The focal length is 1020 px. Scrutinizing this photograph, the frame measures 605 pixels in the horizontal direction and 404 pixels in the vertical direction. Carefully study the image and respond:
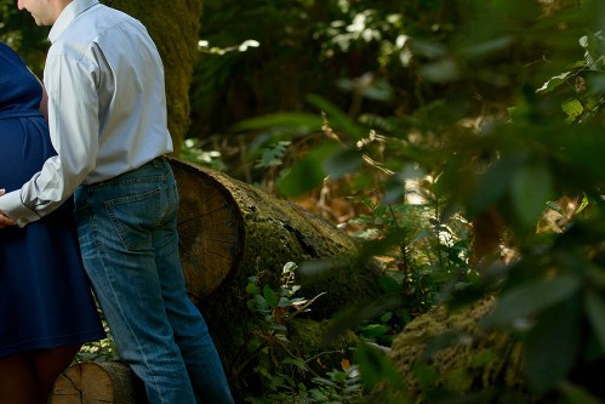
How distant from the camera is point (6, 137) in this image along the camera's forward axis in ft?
13.3

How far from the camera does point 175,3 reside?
5777 millimetres

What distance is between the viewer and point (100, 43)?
368cm

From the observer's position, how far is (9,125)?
161 inches

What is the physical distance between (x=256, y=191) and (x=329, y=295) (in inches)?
26.0

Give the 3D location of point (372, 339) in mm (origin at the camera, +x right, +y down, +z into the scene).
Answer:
(345, 671, 5056)

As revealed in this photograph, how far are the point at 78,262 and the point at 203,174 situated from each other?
71 cm

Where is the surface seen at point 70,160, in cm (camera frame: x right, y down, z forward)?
(-82, -15, 359)

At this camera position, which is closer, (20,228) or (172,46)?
(20,228)

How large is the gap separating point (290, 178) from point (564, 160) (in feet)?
1.45

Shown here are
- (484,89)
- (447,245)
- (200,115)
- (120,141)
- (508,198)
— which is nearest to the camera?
(508,198)

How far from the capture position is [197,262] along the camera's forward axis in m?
4.50

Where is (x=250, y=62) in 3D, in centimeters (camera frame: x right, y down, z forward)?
(-67, -179, 1299)

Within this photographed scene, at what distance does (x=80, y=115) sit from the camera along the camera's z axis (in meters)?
3.58

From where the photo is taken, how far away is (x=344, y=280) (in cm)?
536

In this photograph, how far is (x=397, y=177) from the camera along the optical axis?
180 centimetres

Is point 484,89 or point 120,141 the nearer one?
point 120,141

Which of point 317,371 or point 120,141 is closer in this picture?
point 120,141

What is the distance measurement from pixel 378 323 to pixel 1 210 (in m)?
2.08

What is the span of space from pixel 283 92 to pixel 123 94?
30.2ft

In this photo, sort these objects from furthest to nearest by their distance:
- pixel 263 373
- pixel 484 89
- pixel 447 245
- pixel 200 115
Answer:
pixel 200 115 → pixel 484 89 → pixel 447 245 → pixel 263 373

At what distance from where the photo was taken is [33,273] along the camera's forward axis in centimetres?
401

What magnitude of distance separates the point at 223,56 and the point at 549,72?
10.4 m
